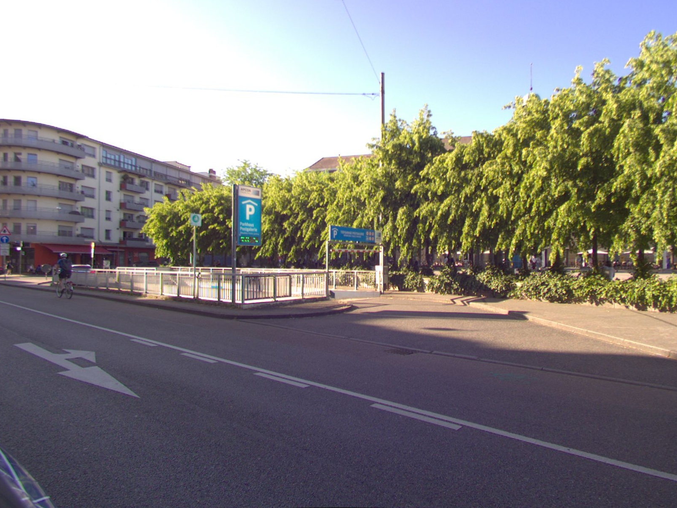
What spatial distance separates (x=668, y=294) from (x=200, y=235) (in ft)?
96.2

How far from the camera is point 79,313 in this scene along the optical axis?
12.9 m

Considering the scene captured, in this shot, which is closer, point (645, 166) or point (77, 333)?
point (77, 333)

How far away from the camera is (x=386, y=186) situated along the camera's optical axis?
19.5 meters

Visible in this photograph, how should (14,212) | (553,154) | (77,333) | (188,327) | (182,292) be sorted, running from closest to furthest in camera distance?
(77,333), (188,327), (553,154), (182,292), (14,212)

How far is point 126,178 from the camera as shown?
64382mm

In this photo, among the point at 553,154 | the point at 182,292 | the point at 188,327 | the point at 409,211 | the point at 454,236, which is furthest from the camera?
the point at 409,211

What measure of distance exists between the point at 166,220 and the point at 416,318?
28907 millimetres

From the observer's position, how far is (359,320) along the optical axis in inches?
458

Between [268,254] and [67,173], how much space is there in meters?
40.4

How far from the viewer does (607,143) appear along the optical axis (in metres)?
12.1

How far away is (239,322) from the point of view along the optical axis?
11640mm

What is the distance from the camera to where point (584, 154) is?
1290 centimetres

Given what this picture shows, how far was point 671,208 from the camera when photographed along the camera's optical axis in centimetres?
1028

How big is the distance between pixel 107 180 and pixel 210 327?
6208 cm

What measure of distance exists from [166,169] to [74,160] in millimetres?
18431

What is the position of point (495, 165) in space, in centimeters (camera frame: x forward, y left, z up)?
(1563, -584, 320)

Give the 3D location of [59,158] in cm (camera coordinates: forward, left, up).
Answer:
(5502, 3612, 1197)

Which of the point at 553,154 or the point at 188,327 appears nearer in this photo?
the point at 188,327

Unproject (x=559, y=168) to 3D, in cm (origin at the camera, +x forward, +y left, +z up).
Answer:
(1271, -670, 251)

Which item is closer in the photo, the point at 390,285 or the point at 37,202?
the point at 390,285

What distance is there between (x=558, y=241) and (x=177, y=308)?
12.8 metres

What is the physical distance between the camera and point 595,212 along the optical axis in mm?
12639
